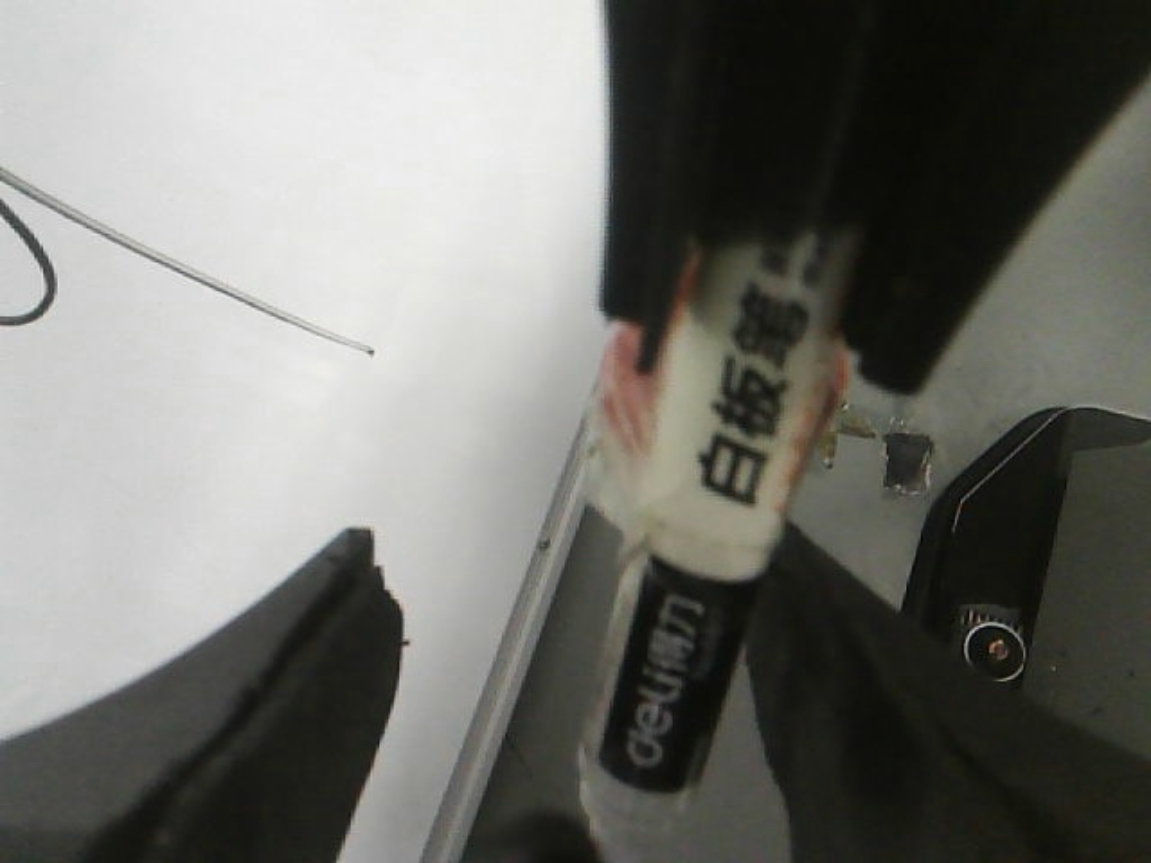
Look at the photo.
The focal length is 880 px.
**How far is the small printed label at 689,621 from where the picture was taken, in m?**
about 0.096 m

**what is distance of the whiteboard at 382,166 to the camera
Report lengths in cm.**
about 31.4 cm

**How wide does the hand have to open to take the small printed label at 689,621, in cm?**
about 1.2 cm

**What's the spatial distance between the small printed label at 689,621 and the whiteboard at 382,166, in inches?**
about 10.0 in

